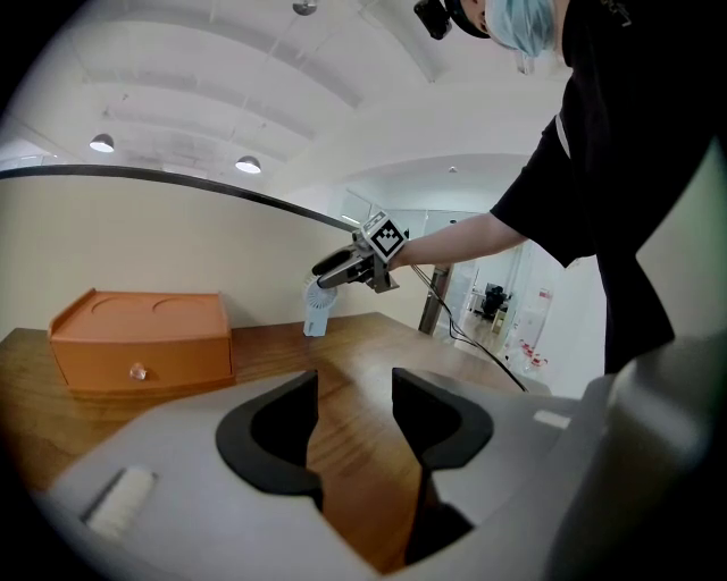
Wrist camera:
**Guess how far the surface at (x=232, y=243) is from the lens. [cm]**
26.6 centimeters.

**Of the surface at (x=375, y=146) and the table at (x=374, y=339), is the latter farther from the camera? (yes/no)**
no

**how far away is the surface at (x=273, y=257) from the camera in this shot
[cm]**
The surface at (x=273, y=257) sits about 33.3 centimeters away.

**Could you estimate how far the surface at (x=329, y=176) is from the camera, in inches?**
Close to 108.0 inches.

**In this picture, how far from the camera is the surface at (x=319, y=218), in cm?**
Roughly 39.3 centimeters from the viewpoint.

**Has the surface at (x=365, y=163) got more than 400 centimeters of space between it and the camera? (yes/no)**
no

